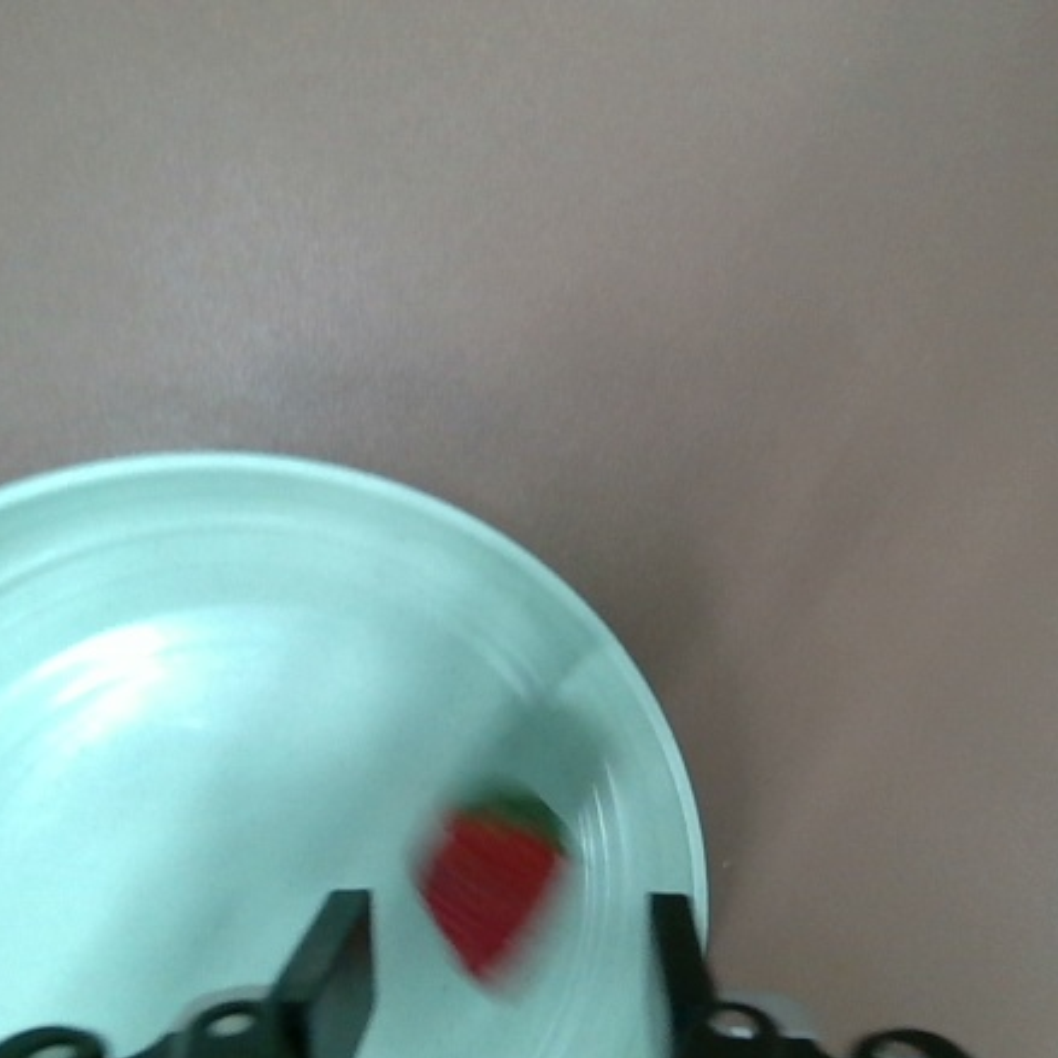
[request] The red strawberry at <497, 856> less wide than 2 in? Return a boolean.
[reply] True
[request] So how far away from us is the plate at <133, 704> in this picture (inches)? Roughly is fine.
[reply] About 8 in
